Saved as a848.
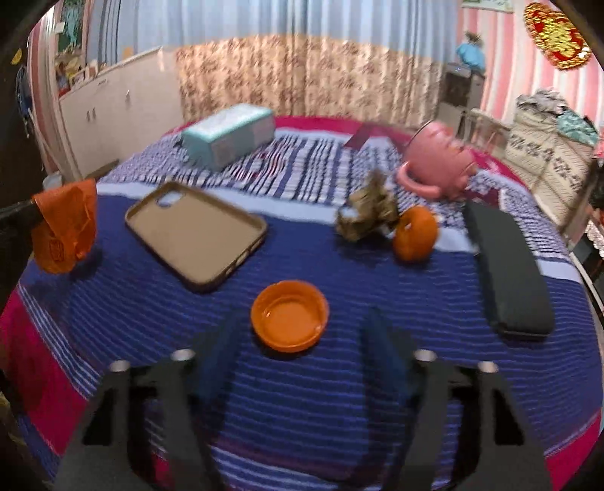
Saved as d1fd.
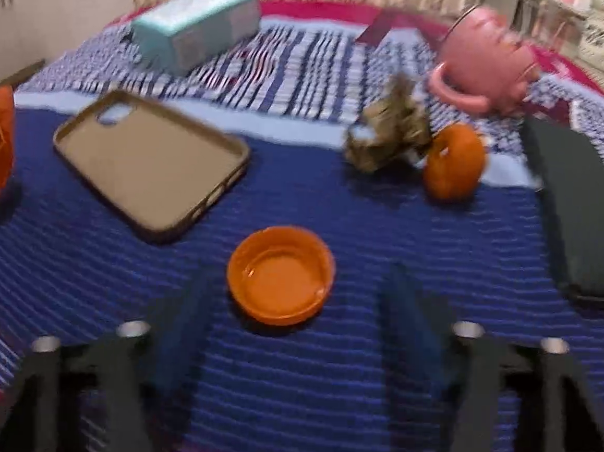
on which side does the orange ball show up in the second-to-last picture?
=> right
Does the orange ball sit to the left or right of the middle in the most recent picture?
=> right
